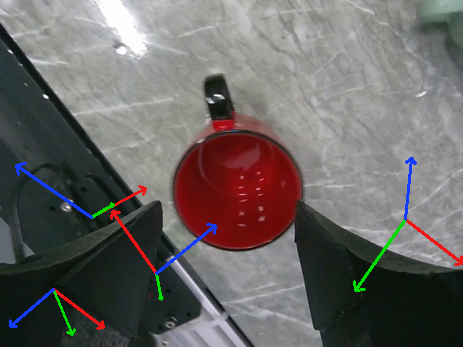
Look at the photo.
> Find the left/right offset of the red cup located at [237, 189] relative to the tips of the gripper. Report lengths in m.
0.005 right
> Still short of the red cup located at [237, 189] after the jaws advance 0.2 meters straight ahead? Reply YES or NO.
NO
